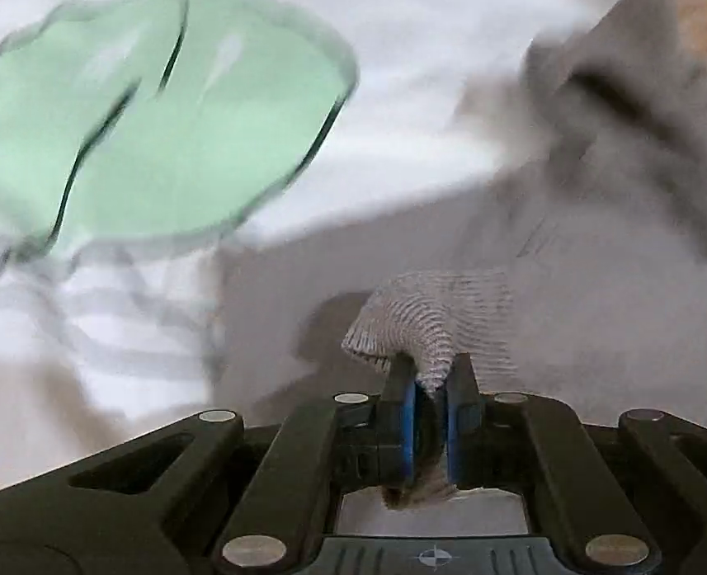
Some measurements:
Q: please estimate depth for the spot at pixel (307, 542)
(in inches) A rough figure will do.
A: 3
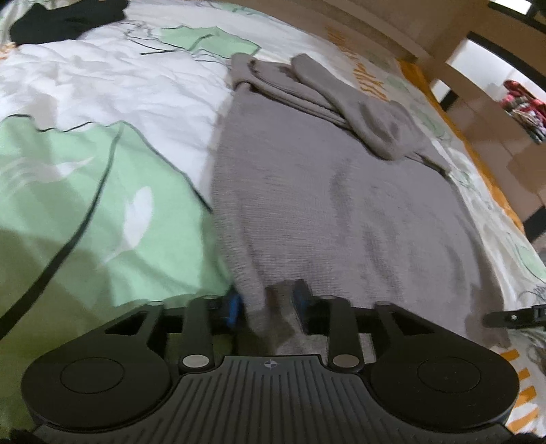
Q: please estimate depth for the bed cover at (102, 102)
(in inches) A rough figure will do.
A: 7
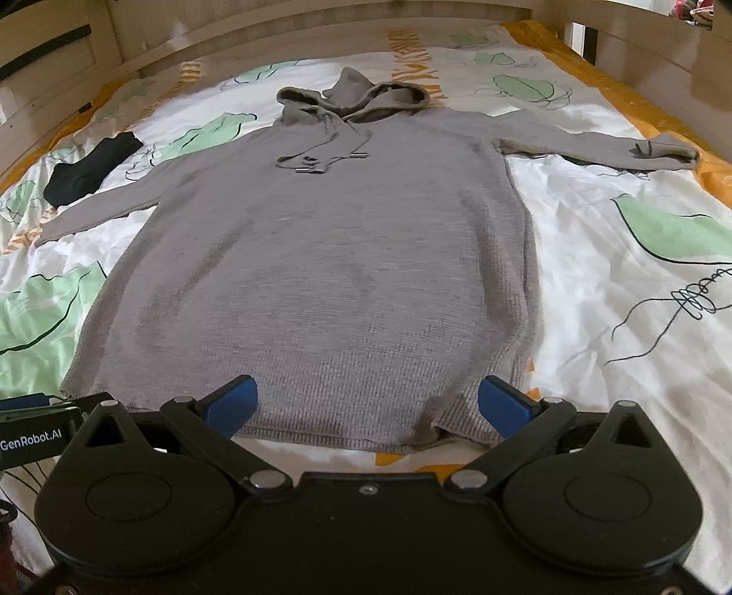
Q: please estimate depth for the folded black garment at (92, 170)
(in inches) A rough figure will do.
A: 21
